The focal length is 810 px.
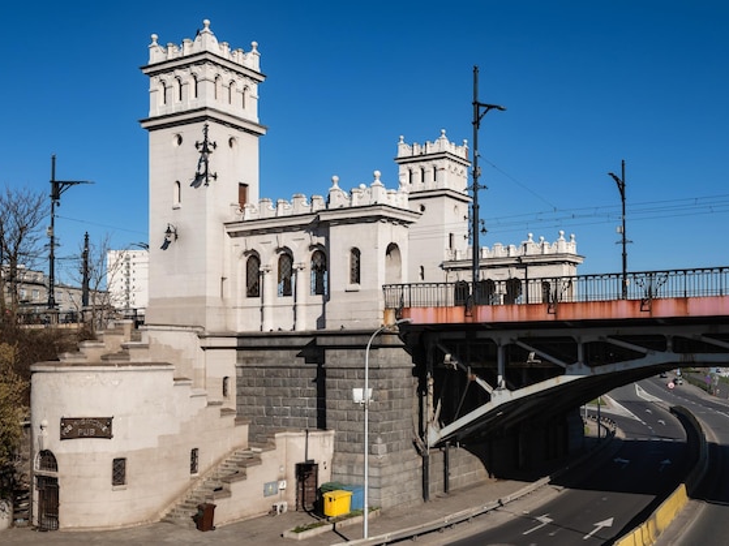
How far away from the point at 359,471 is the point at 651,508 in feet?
45.6

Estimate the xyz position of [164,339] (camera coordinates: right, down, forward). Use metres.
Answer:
(-9.34, 3.11, 38.07)

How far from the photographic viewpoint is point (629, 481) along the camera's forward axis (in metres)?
46.3

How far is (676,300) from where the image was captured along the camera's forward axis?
101ft

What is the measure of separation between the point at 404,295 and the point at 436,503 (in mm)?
10013

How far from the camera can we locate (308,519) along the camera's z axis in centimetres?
3437

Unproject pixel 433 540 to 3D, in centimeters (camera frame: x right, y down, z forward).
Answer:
(272, 1050, 3182)

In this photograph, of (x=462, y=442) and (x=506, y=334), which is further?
(x=462, y=442)

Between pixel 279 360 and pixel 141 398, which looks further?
pixel 279 360

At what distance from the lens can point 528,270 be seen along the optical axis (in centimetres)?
6243

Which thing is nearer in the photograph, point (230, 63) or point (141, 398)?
point (141, 398)

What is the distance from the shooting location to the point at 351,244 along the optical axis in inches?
1504

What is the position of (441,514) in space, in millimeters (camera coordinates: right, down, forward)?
(3426, 10738, 36060)

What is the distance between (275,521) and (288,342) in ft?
30.3

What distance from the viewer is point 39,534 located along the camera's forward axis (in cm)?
3129

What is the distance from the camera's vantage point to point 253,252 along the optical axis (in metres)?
42.4

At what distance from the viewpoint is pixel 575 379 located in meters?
34.4

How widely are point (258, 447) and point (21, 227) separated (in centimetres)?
2326

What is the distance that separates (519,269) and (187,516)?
37.3m

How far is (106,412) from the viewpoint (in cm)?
3220

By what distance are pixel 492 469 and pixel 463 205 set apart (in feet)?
92.9
